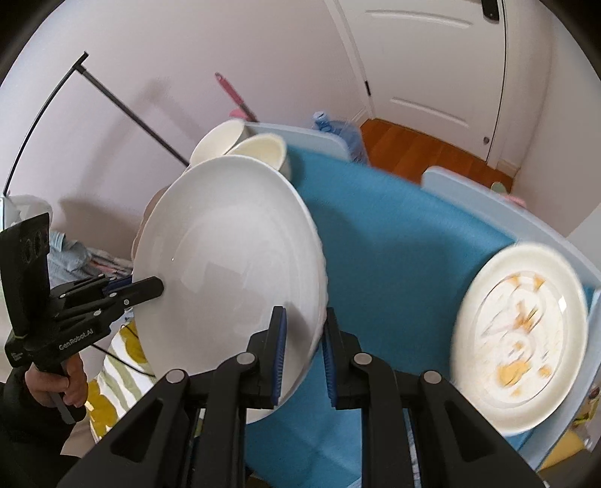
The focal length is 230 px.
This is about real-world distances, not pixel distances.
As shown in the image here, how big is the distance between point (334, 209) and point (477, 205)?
0.162m

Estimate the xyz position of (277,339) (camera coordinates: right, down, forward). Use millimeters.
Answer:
(-9, 34, 88)

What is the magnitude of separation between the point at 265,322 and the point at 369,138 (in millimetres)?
1394

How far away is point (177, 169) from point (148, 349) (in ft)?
2.415

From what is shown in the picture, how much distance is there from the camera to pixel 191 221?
16.6 cm

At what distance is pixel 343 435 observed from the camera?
17.0cm

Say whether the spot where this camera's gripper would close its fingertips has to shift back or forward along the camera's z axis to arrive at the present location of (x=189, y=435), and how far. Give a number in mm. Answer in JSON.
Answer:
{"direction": "back", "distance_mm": 79}

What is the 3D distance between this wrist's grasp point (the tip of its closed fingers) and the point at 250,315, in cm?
3.2

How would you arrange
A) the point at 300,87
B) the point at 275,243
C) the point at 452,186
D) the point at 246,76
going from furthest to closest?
the point at 300,87, the point at 246,76, the point at 452,186, the point at 275,243

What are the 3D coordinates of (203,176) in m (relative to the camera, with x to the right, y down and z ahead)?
(-0.069, -0.055, 0.148)

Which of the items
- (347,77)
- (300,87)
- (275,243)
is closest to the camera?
(275,243)

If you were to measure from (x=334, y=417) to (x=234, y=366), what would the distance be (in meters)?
0.170

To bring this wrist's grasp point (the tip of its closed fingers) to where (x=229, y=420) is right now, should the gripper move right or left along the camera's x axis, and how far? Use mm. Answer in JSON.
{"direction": "left", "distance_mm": 20}

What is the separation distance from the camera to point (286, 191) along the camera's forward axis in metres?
0.114

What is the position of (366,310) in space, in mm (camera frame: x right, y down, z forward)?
(63, 53, 211)

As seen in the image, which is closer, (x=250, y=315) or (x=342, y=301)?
(x=250, y=315)

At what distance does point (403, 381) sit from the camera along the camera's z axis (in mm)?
66

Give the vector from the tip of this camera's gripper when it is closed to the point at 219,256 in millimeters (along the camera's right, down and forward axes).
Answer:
(-57, -36, 24)

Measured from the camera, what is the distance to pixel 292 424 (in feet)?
0.624

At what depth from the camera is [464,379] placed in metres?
0.135

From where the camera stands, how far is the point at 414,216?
0.220m

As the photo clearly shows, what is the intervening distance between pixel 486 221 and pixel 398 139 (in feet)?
4.038

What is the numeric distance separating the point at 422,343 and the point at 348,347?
139mm

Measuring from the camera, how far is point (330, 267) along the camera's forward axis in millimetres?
240

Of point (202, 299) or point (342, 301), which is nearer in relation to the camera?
point (202, 299)

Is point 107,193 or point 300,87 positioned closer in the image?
point 107,193

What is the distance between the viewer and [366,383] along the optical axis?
6.5 cm
